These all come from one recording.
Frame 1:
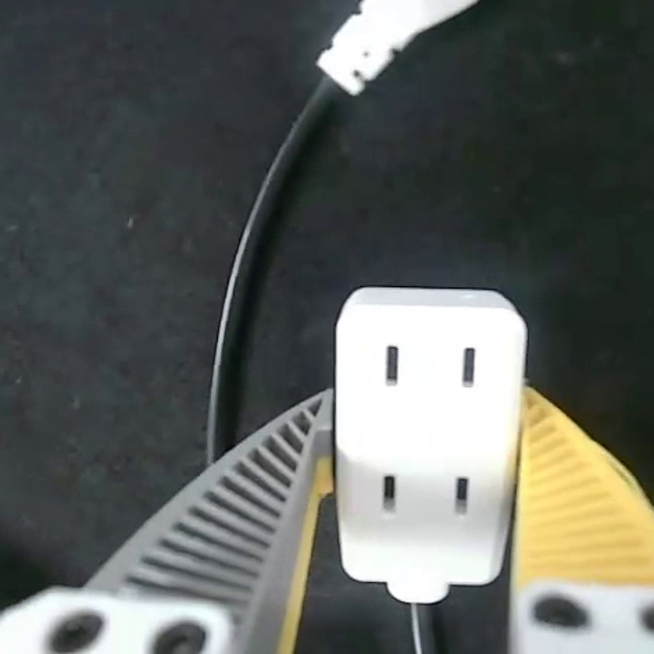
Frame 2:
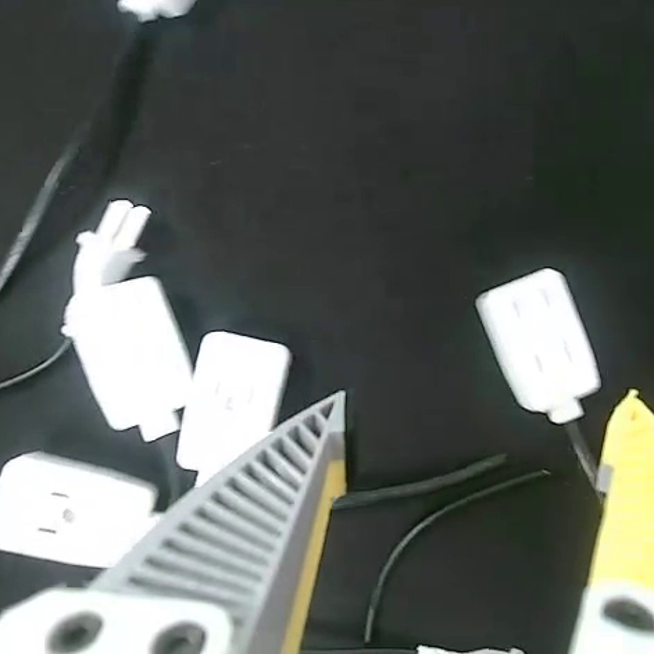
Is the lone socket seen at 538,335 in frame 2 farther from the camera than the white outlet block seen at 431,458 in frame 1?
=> yes
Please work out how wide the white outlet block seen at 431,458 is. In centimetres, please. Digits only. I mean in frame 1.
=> 3.2
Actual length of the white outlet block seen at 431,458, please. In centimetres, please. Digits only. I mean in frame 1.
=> 5.7
